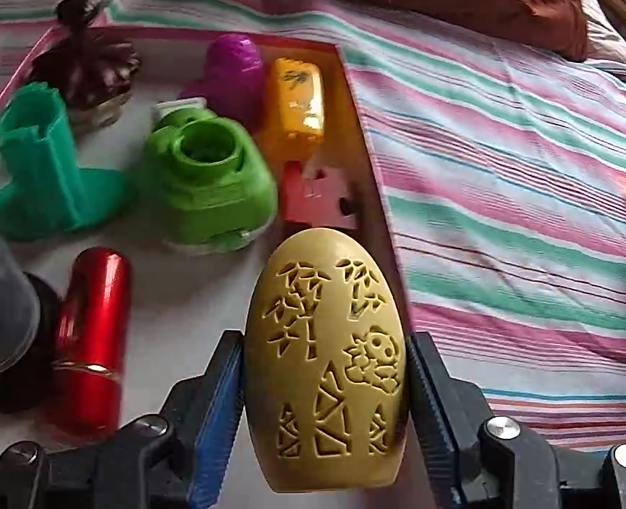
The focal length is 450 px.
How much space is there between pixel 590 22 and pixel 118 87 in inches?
27.53

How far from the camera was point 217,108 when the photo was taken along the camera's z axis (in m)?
0.224

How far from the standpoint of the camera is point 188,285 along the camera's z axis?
178 mm

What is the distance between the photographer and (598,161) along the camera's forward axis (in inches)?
13.13

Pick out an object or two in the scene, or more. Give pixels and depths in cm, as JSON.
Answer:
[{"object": "tan egg-shaped shell", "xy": [325, 360], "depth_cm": 10.0}, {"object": "purple toy", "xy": [231, 69], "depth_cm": 21.2}, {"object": "yellow block", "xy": [295, 108], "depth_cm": 20.7}, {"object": "red cylinder", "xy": [90, 333], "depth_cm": 13.3}]

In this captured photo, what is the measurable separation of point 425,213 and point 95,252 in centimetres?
16.4

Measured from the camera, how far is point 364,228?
0.193m

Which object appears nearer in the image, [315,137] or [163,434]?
[163,434]

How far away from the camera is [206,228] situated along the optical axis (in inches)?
6.47

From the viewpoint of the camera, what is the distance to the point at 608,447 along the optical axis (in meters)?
0.175

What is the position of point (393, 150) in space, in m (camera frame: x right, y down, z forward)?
(0.047, -0.061, 0.253)

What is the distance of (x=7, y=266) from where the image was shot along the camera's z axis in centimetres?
11.2

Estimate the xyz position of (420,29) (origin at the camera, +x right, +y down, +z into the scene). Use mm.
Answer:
(102, -212, 374)

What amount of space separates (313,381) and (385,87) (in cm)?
24.8

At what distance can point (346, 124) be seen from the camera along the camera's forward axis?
0.224 m

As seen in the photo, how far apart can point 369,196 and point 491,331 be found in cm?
8.8

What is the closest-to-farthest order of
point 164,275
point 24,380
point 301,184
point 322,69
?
point 24,380 → point 164,275 → point 301,184 → point 322,69

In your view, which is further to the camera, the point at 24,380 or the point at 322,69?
the point at 322,69
